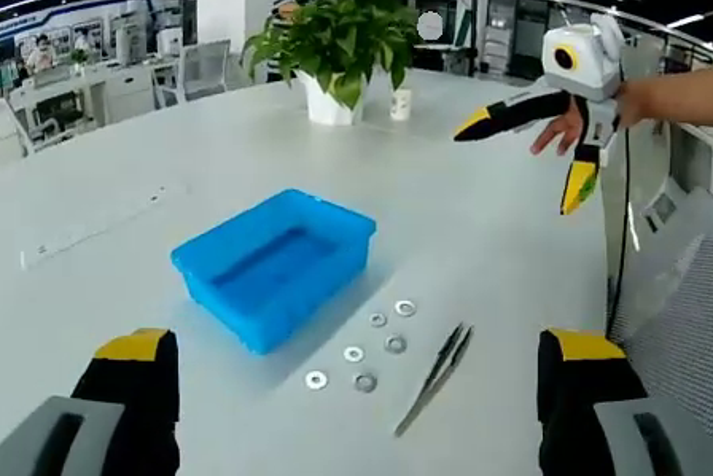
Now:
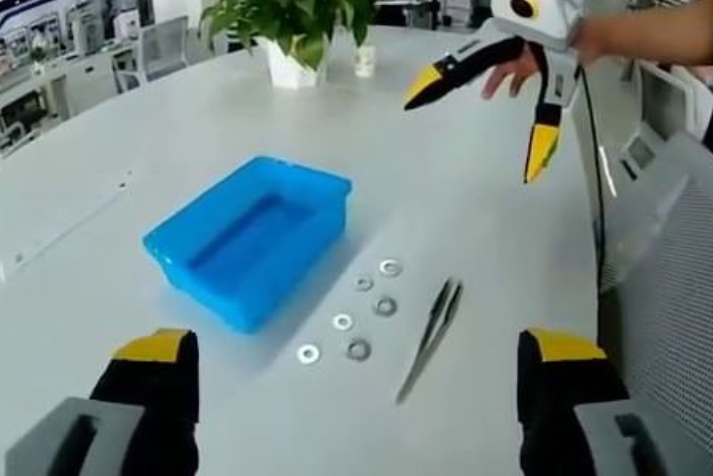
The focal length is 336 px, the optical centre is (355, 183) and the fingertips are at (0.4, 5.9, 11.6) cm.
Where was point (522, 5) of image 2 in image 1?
[564, 57]
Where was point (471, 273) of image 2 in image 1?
[484, 317]
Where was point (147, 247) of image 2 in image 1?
[173, 260]
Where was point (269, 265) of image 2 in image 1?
[289, 292]
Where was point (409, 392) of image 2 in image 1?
[409, 427]
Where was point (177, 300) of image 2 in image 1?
[196, 313]
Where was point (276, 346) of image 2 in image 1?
[286, 369]
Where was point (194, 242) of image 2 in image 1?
[220, 262]
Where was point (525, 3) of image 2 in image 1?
[566, 55]
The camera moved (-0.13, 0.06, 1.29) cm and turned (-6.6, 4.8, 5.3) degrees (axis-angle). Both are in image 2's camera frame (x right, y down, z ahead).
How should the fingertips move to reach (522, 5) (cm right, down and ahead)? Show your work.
Same point in image 1: (564, 57)
Lens distortion: too large to triangulate
Depth by eye ≈ 22.3 cm
Right of the camera ≈ 13.7 cm
Down from the camera ≈ -14.6 cm
From the fingertips = (right, down, depth) − fingertips = (13.7, -14.6, 22.3) − (0.4, 5.9, 11.6) = (13.3, -20.5, 10.7) cm
Between the fingers? no
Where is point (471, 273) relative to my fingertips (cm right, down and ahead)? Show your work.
Same point in image 1: (484, 317)
Lens distortion: too large to triangulate
Depth by eye ≈ 28.4 cm
Right of the camera ≈ 10.5 cm
Down from the camera ≈ 8.1 cm
From the fingertips = (right, down, depth) − fingertips = (10.5, 8.1, 28.4) − (0.4, 5.9, 11.6) = (10.1, 2.2, 16.8) cm
Between the fingers? no
